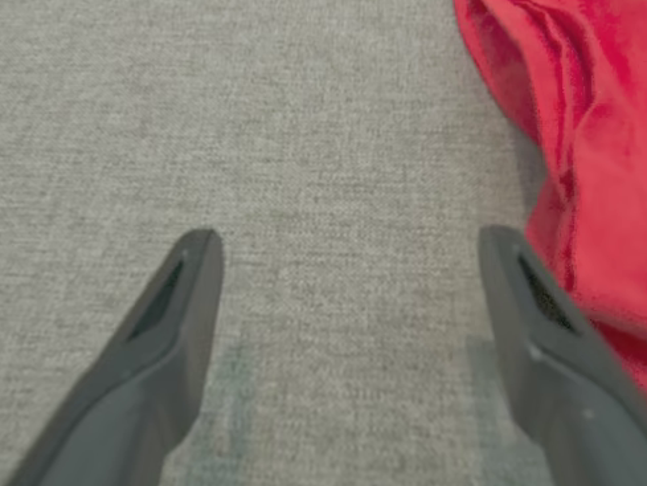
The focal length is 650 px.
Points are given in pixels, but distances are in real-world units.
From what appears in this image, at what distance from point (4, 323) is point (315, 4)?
11.7cm

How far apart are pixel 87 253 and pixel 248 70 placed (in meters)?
0.063

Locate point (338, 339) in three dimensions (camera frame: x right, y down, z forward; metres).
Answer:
(0.003, 0.018, 0.128)

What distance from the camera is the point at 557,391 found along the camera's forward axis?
7.4cm

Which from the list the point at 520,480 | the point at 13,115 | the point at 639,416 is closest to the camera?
the point at 639,416

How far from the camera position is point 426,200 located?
0.472ft

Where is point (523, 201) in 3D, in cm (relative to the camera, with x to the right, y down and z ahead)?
(4.4, -0.9, 14.1)

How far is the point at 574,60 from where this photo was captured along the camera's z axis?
140 millimetres

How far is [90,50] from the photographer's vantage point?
0.591 ft

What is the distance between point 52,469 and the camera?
7.0 centimetres

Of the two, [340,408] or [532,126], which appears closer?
[340,408]

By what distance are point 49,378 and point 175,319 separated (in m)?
0.053

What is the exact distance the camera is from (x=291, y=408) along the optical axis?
12.2 centimetres

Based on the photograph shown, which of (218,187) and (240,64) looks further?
(240,64)

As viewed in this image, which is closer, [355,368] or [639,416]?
[639,416]

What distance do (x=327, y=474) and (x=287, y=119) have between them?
8.2 centimetres

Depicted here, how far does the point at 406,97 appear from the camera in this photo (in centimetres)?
16.2

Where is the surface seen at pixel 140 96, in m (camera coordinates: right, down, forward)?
(-0.047, -0.038, 0.168)

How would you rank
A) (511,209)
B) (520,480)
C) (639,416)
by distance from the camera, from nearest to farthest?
(639,416) → (520,480) → (511,209)

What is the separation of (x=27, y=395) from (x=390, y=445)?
67mm

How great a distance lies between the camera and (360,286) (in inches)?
5.25

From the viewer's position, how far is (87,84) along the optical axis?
172 mm
